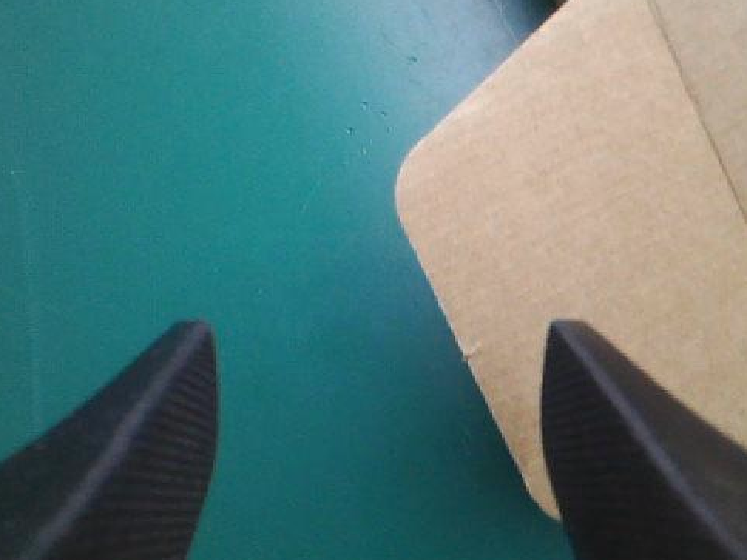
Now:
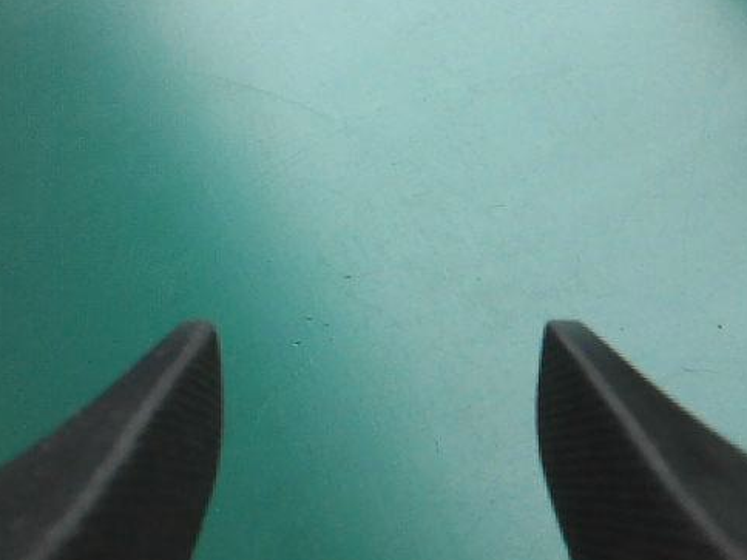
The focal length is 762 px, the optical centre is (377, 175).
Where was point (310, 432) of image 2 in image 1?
[359, 229]
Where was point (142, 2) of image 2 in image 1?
out of view
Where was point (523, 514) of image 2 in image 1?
hidden
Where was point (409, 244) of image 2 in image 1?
[489, 27]
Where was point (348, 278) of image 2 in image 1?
[412, 60]
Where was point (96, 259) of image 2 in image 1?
out of view
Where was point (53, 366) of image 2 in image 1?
[83, 117]
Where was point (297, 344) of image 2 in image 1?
[349, 131]
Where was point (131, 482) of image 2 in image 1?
on the gripper
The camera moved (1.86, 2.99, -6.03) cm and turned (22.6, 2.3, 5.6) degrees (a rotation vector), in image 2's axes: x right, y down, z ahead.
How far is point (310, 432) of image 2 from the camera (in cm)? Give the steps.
Match in image 1: (359, 229)
Lens distortion: small
With the camera's turn undone = (359, 229) rotated by (-22.6, -2.3, -5.6) degrees = (346, 561)
Disparity in y = 561 − 432 = 129 px
Pixels from centre = 561 − 175 = 386 px
Depth = (focal length × move down − pixels from centre × move ahead) / disparity = (762 × 2.99 − 386 × (-6.03)) / 129 = (2278.38 − (-2327.58)) / 129 = 4605.96 / 129 = 35.7 cm
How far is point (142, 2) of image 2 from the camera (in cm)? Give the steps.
Match in image 1: out of view, so can't triangulate
Depth by eye ≈ 58.5 cm
